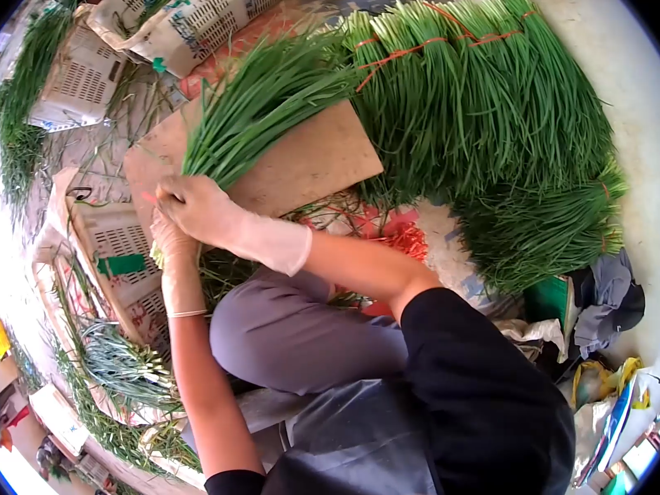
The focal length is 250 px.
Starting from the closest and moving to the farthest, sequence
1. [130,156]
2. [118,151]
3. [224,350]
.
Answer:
[224,350] < [130,156] < [118,151]

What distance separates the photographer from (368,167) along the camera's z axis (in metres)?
0.42

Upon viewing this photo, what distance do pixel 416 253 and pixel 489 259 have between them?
0.29 metres

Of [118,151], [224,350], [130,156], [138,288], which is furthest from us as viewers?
[118,151]

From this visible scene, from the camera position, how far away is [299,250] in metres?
0.28

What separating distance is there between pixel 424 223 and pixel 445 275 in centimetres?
20.6

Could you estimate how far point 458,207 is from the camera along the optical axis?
0.76 metres

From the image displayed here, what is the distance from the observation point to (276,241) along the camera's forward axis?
265mm

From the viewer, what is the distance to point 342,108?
407mm

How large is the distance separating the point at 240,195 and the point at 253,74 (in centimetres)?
21.5

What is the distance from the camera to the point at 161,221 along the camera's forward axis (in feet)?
1.05

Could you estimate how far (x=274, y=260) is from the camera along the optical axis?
0.900ft

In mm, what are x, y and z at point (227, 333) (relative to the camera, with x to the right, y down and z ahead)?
(-113, 95, 251)

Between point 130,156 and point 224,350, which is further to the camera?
point 130,156

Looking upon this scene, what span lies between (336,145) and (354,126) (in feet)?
0.17

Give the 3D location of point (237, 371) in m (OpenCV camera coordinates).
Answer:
(-0.107, 0.144, 0.257)

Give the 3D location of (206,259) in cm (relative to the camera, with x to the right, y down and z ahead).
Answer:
(-37.8, 3.5, 71.4)

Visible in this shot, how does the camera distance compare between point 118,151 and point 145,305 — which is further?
point 118,151

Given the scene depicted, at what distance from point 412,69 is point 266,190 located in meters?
0.44

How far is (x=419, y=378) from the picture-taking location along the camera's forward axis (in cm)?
21.0

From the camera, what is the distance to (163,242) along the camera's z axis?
1.035ft

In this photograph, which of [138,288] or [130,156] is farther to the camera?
[138,288]

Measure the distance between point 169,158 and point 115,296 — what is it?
34.6 cm
